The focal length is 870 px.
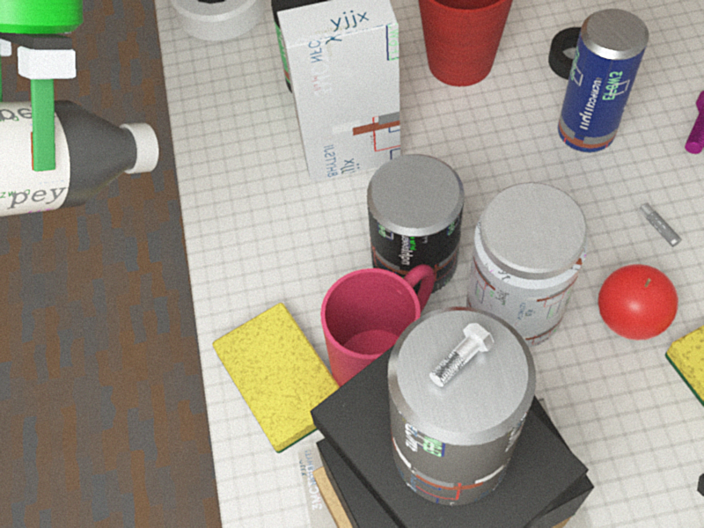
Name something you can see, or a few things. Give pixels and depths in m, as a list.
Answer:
- battery [660,224]: 0.746 m
- can [462,414]: 0.378 m
- box [344,84]: 0.692 m

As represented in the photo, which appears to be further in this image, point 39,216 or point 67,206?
point 39,216

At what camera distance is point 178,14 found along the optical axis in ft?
2.87

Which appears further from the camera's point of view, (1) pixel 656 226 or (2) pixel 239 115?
(2) pixel 239 115

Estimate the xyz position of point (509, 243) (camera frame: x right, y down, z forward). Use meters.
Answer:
(0.109, -0.014, 0.605)

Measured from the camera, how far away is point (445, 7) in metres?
0.74

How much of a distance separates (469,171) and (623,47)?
0.579 feet

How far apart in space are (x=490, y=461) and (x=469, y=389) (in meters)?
0.05

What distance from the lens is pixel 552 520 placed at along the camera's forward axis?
54.0cm

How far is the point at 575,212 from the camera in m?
0.61

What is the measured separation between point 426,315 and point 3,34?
26.0 cm

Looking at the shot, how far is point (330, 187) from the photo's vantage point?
0.80 m

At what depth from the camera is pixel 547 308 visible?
2.107 feet

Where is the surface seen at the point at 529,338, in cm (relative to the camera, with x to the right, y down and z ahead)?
(14.0, 5.9, 68.6)

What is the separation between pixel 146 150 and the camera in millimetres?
523

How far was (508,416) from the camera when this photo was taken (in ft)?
1.23

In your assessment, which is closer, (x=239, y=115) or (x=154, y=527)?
(x=239, y=115)

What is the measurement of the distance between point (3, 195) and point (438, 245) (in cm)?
32.4
